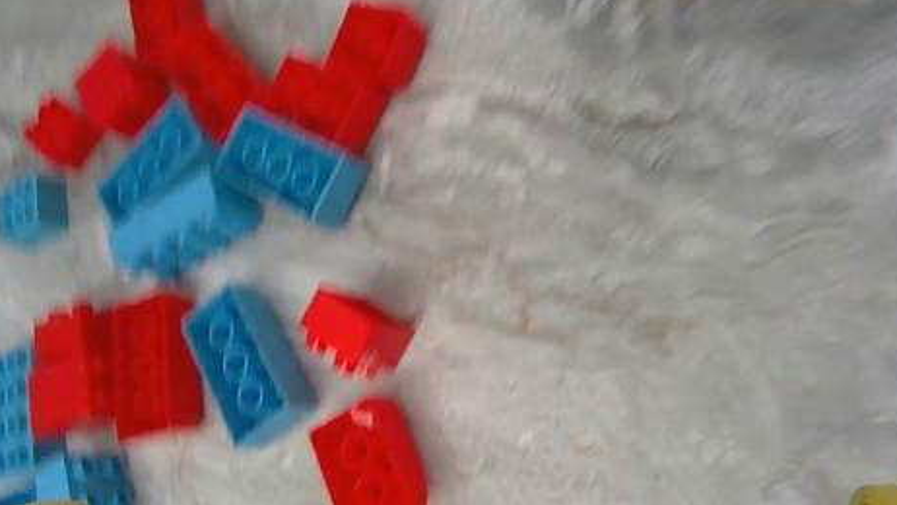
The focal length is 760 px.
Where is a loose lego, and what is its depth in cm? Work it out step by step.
Location: (367, 469)
Opposite edges: (326, 483), (419, 452)
Size in pixels = sqrt((419 - 326)^2 + (483 - 452)^2) = 98 px
Physical size: about 3.6 cm
Depth = focal length * physical size / size in pixels = 760 * 3.6 / 98 = 27.9 cm
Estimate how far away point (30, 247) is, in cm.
41.6
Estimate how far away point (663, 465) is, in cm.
25.9
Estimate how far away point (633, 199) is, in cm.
28.4
